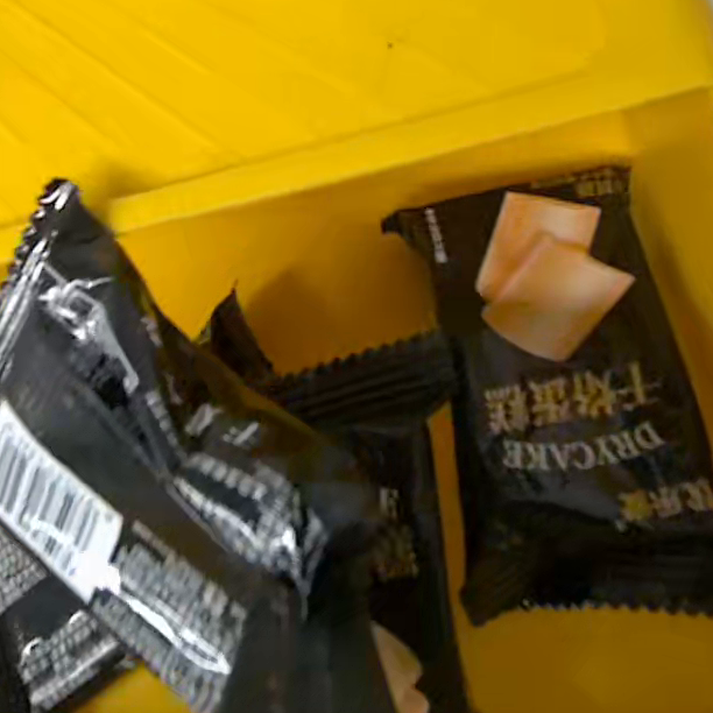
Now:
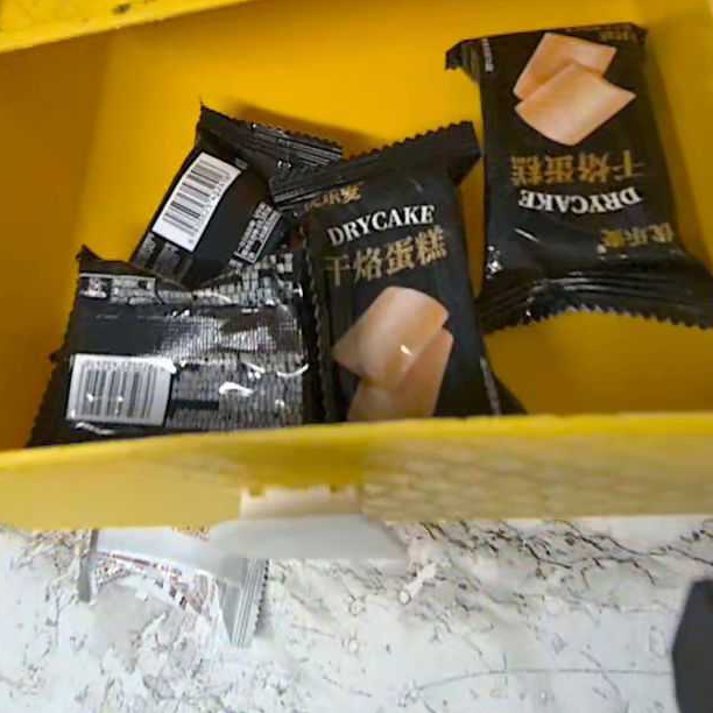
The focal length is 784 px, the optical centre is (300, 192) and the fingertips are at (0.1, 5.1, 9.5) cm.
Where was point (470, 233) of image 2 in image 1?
[443, 502]
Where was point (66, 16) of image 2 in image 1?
out of view
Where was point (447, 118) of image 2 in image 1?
[394, 329]
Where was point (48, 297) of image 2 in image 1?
out of view
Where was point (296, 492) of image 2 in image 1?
out of view
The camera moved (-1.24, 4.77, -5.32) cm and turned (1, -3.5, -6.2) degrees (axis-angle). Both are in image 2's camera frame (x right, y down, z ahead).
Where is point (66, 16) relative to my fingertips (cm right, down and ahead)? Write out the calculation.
In image 1: out of view, so can't triangulate
Depth ≈ 20.5 cm
Right of the camera ≈ -6.1 cm
Down from the camera ≈ -4.3 cm
Offset = (right, down, depth) - fingertips = (-6.1, -4.3, 20.5) - (0.1, 5.1, 9.5) = (-6.2, -9.4, 11.0) cm
Between the fingers? no
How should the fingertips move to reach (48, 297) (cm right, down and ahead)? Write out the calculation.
In image 1: out of view, so can't triangulate
Depth ≈ 22.6 cm
Right of the camera ≈ -7.3 cm
Down from the camera ≈ 2.8 cm
Offset = (right, down, depth) - fingertips = (-7.3, 2.8, 22.6) - (0.1, 5.1, 9.5) = (-7.4, -2.3, 13.1) cm
Between the fingers? no
